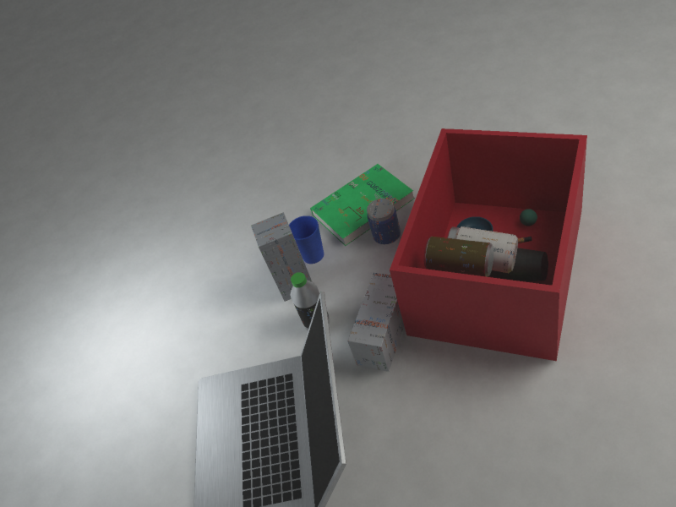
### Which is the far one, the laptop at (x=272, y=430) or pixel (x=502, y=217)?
Pixel (x=502, y=217).

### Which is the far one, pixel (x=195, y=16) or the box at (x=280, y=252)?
Pixel (x=195, y=16).

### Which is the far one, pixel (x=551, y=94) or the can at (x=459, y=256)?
Pixel (x=551, y=94).

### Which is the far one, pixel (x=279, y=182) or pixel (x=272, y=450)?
Pixel (x=279, y=182).

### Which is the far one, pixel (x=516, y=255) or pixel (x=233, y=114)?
Pixel (x=233, y=114).

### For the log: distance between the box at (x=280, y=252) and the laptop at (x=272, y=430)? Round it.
37 centimetres.

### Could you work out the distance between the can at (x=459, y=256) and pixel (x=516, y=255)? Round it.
17 centimetres.

